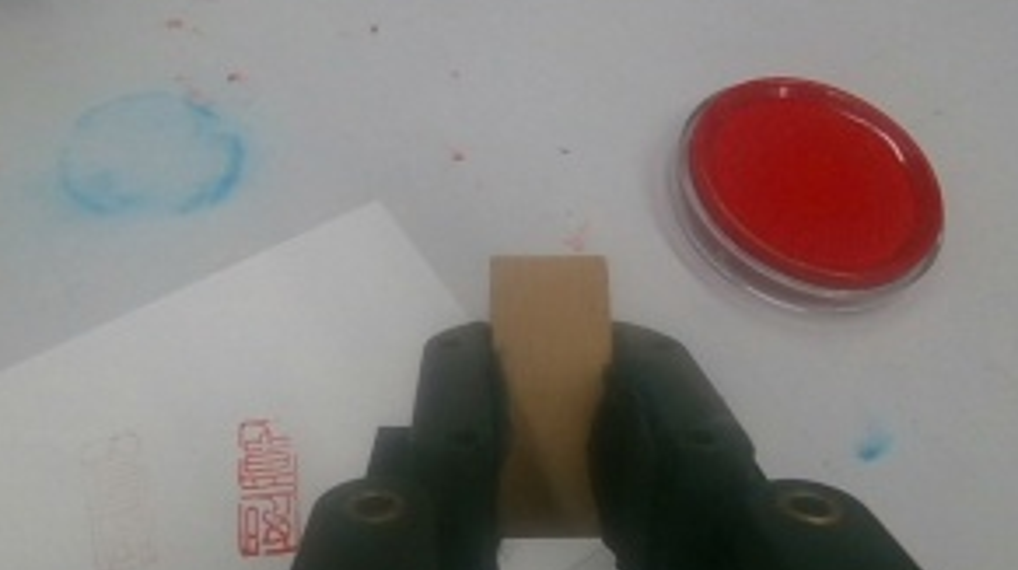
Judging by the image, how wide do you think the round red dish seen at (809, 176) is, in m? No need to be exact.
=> 0.08 m
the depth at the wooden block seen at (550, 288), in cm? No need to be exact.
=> 11 cm
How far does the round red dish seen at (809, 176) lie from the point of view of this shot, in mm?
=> 220 mm
